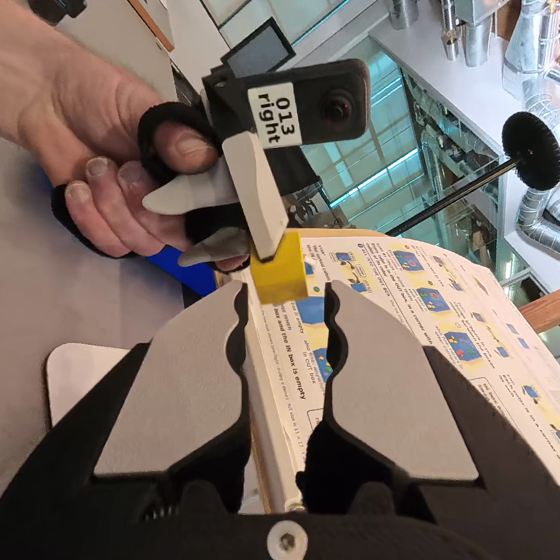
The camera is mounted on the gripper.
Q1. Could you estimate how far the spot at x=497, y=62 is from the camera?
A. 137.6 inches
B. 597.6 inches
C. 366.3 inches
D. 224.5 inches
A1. A

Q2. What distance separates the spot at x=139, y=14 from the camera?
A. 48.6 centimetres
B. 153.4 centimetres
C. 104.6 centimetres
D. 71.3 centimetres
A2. B

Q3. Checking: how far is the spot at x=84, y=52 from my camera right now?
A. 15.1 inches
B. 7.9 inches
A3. B

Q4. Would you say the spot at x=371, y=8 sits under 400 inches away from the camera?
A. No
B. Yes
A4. B

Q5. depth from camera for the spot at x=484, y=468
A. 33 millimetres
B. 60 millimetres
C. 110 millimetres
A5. B

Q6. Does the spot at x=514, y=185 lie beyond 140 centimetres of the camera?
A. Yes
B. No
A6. A

